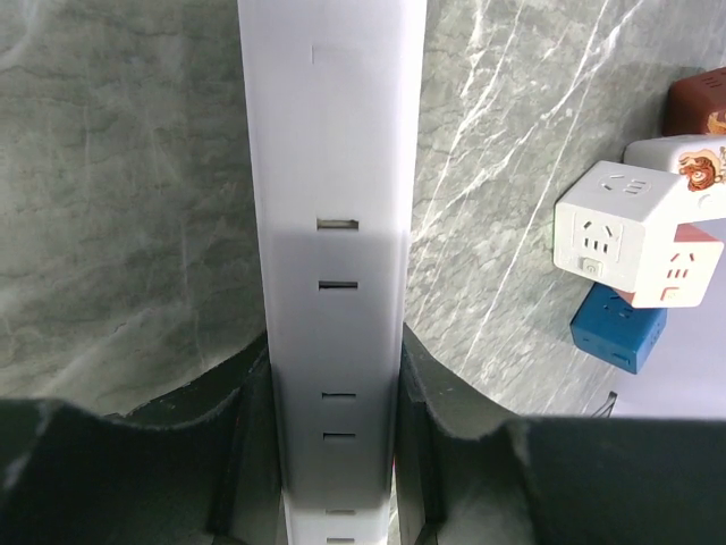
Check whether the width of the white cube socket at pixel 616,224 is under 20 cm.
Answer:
yes
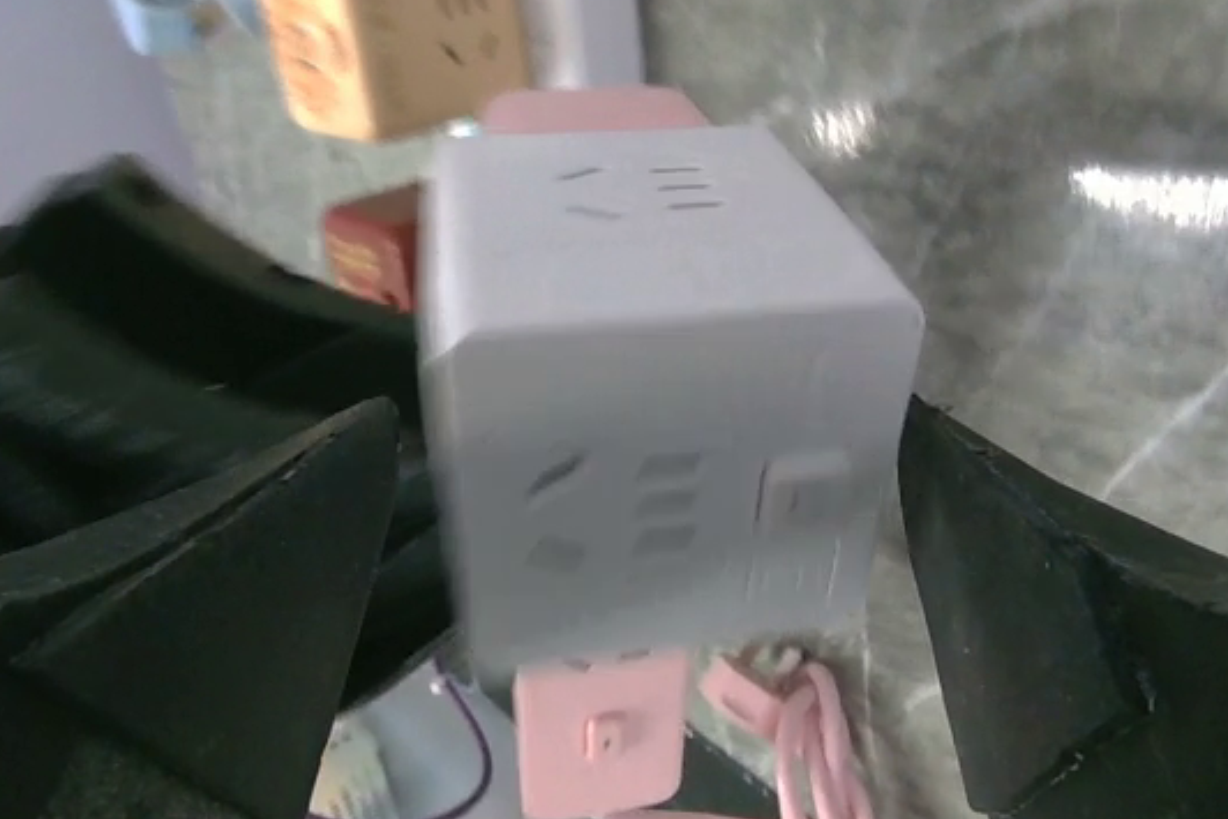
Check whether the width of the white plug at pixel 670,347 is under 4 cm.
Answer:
no
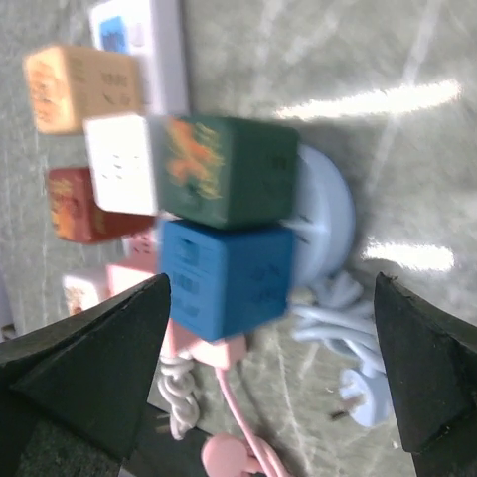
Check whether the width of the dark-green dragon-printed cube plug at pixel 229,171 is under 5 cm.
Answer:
no
